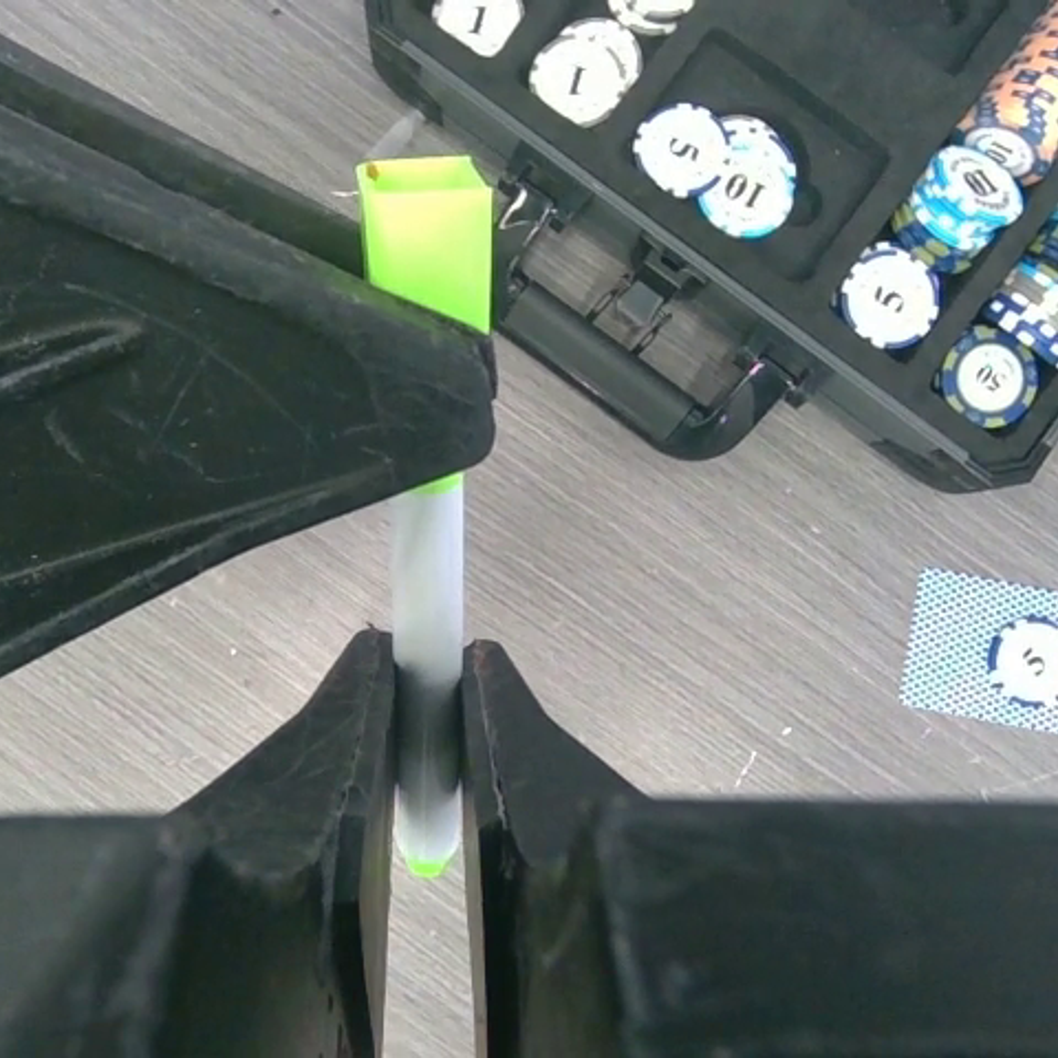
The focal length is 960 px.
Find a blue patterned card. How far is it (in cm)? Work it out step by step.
Location: (1006, 638)
Edges: (991, 722), (1017, 584)
Span in pixels = sqrt((1017 - 991)^2 + (722 - 584)^2) = 140 px
True span: about 6.4 cm
Distance = focal length * true span / span in pixels = 960 * 6.4 / 140 = 43.9 cm
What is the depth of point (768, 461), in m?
0.430
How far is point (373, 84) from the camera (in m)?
0.433
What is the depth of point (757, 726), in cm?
42.6
